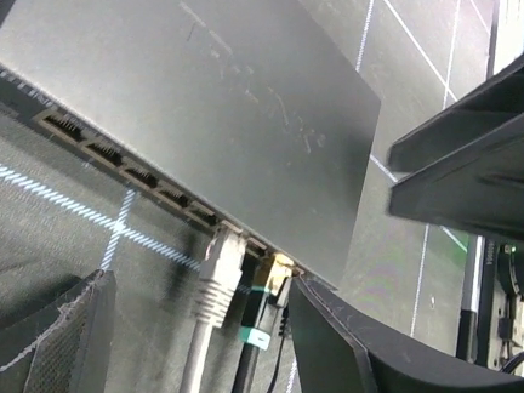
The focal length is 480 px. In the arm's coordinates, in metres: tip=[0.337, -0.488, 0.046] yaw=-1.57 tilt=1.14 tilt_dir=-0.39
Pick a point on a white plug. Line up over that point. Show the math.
White plug: pixel (217, 275)
Spot straight below the gripper: (153, 282)
Offset right in the picture ≈ 0.016 m
Offset up in the picture ≈ 0.003 m
Picture right, in the arm's axes = (cos(yaw), sin(yaw)) = (cos(-1.57), sin(-1.57)) = (0.001, -1.000)
Picture up, in the arm's axes = (-sin(yaw), cos(yaw)) = (1.000, 0.001)
Move = offset right × picture right + offset up × picture up = 0.016 × (0.001, -1.000) + 0.003 × (1.000, 0.001) = (0.003, -0.016) m
Target = tip + move = (0.337, -0.488) + (0.003, -0.016) = (0.340, -0.504) m
Length of the move = √(0.003² + (-0.016)²) = 0.016 m
Lined up before the move (within 0.02 m)? 0.016 < 0.02, so yes
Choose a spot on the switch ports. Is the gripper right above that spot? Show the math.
Switch ports: pixel (127, 172)
Spot straight below the gripper: (153, 282)
Offset right in the picture ≈ -0.019 m
Offset up in the picture ≈ 0.035 m
Picture right, in the arm's axes = (cos(yaw), sin(yaw)) = (cos(-1.57), sin(-1.57)) = (0.001, -1.000)
Picture up, in the arm's axes = (-sin(yaw), cos(yaw)) = (1.000, 0.001)
Move = offset right × picture right + offset up × picture up = -0.019 × (0.001, -1.000) + 0.035 × (1.000, 0.001) = (0.035, 0.019) m
Target = tip + move = (0.337, -0.488) + (0.035, 0.019) = (0.372, -0.469) m
Length of the move = √(0.035² + 0.019²) = 0.040 m
Lined up (within 0.02 m)? 0.040 ≥ 0.02, so no
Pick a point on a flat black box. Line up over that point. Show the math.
Flat black box: pixel (188, 64)
Spot straight below the gripper: (153, 282)
Offset right in the picture ≈ -0.007 m, ignoring height (the point only appears right of the landing spot because of the viewpoint)
Offset up in the picture ≈ 0.070 m
Picture right, in the arm's axes = (cos(yaw), sin(yaw)) = (cos(-1.57), sin(-1.57)) = (0.001, -1.000)
Picture up, in the arm's axes = (-sin(yaw), cos(yaw)) = (1.000, 0.001)
Move = offset right × picture right + offset up × picture up = -0.007 × (0.001, -1.000) + 0.070 × (1.000, 0.001) = (0.070, 0.007) m
Target = tip + move = (0.337, -0.488) + (0.070, 0.007) = (0.407, -0.481) m
Length of the move = √(0.070² + 0.007²) = 0.070 m
Lined up before the move (within 0.02 m)? 0.070 ≥ 0.02, so no
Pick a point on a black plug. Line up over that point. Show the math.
Black plug: pixel (258, 320)
Spot straight below the gripper: (153, 282)
Offset right in the picture ≈ 0.038 m
Offset up in the picture ≈ -0.014 m
Picture right, in the arm's axes = (cos(yaw), sin(yaw)) = (cos(-1.57), sin(-1.57)) = (0.001, -1.000)
Picture up, in the arm's axes = (-sin(yaw), cos(yaw)) = (1.000, 0.001)
Move = offset right × picture right + offset up × picture up = 0.038 × (0.001, -1.000) + (-0.014) × (1.000, 0.001) = (-0.014, -0.038) m
Target = tip + move = (0.337, -0.488) + (-0.014, -0.038) = (0.323, -0.526) m
Length of the move = √((-0.014)² + (-0.038)²) = 0.040 m
Lined up before the move (within 0.02 m)? 0.040 ≥ 0.02, so no
